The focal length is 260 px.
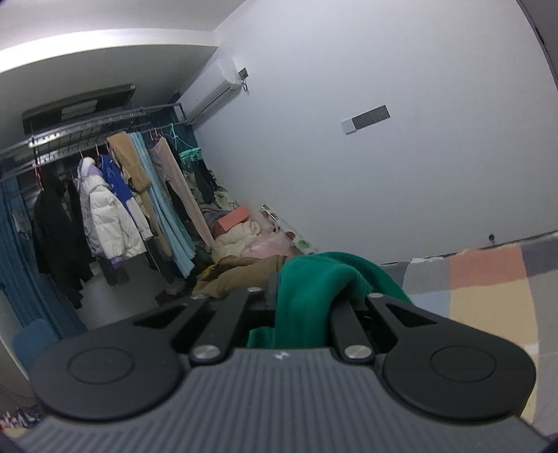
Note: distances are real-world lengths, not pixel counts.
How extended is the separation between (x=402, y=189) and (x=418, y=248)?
0.431 metres

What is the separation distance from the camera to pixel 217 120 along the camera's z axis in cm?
217.5

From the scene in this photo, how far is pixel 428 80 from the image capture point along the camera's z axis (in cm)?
114.4

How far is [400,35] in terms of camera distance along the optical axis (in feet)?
3.650

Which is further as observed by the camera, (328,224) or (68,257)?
(328,224)

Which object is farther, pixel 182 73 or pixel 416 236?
pixel 182 73

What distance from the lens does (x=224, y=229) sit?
80.46 inches

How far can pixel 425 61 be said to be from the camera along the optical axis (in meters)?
1.105

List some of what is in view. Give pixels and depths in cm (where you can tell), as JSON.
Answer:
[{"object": "patchwork bed cover", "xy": [488, 278], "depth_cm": 48.9}, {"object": "green sweatshirt", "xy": [314, 285]}]

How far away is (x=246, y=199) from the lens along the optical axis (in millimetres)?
2345

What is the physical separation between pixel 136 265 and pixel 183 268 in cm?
70.0

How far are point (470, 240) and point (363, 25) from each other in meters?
1.500

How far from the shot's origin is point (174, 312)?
0.253 ft

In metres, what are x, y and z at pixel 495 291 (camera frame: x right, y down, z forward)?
(0.507, 0.177, 0.447)

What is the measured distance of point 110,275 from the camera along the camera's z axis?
1.788m

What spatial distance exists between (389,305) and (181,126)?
2460 mm

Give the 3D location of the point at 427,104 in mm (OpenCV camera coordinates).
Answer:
(820, -642, 1206)

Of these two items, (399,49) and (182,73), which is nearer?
(399,49)
